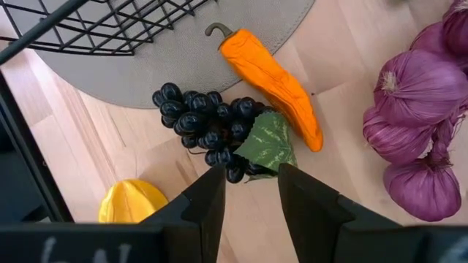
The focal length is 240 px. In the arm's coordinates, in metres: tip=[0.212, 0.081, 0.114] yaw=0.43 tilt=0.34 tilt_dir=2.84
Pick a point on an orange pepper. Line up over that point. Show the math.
Orange pepper: pixel (252, 62)
Where the gripper would land: (273, 141)
Gap right in the picture ≈ -0.021 m
Gap up in the picture ≈ 0.064 m
Picture right, in the arm's axes = (cos(yaw), sin(yaw)) = (cos(0.43), sin(0.43)) = (0.909, 0.417)
Picture up, in the arm's axes = (-sin(yaw), cos(yaw)) = (-0.417, 0.909)
Move = gap right × picture right + gap up × picture up = -0.021 × (0.909, 0.417) + 0.064 × (-0.417, 0.909) = (-0.046, 0.049) m
New position = tip + move = (0.212, 0.081) + (-0.046, 0.049) = (0.166, 0.130) m
Length of the move = √((-0.046)² + 0.049²) = 0.067 m
Lined up before the move (within 0.02 m)? 0.067 ≥ 0.02, so no
